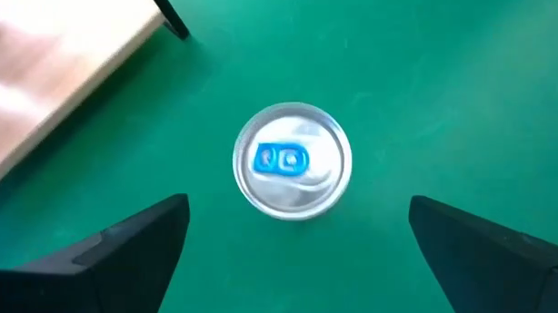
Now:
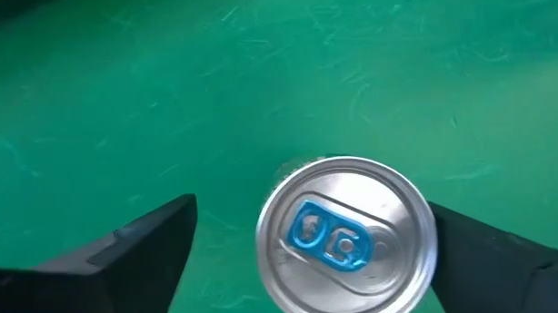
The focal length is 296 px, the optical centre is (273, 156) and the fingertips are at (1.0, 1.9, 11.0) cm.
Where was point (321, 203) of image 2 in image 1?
[268, 141]
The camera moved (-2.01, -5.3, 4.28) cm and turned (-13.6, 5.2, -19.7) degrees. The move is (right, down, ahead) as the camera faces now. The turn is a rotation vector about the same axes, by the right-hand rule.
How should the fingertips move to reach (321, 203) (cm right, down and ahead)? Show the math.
Same point in image 1: (268, 141)
Lens distortion: small
With the camera's turn undone = (268, 141) rotated by (13.6, -5.2, 19.7) degrees = (259, 64)
Disparity in y = 64 − 203 = -139 px
Pixels from centre = 64 − 156 = -92 px
Depth = (focal length × move down − pixels from centre × move ahead) ÷ disparity = (296 × (-5.3) − (-92) × 4.28) ÷ (-139) = (-1568.8 − (-393.76)) ÷ (-139) = -1175.04 ÷ (-139) = 8.5 cm
Right of the camera = (x − centre x) × depth ÷ focal length = (321 − 273) × 8.5 ÷ 296 = 1.4 cm
Down from the camera = (y − centre y) × depth ÷ focal length = (203 − 156) × 8.5 ÷ 296 = 1.3 cm
Offset = (right, down, depth) − fingertips = (1.4, 1.3, 8.5) − (1.0, 1.9, 11.0) = (0.4, -0.6, -2.5) cm
Between the fingers? maybe
